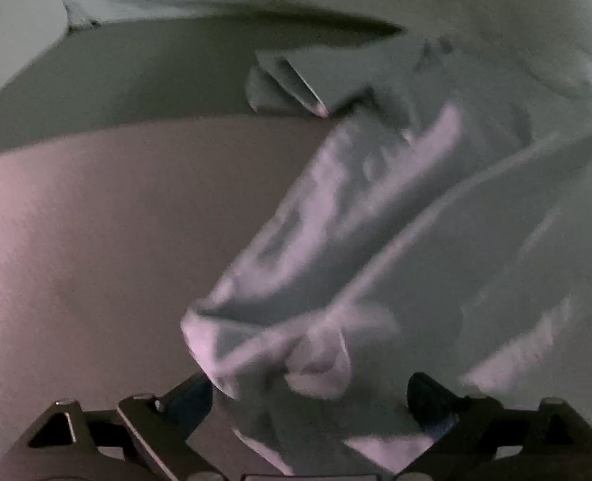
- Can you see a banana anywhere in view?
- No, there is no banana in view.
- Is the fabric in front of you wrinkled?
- Yes, the fabric is wrinkled and creased.
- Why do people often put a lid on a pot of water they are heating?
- A lid keeps the heat in so the water boils faster.
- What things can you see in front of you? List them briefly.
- Crumpled pale fabric, a flat surface, gripper fingers.
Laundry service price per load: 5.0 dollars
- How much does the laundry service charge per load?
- The laundry service charges 5.0 dollars per load.
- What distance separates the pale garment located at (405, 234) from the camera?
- Approx. 0.196 metres.
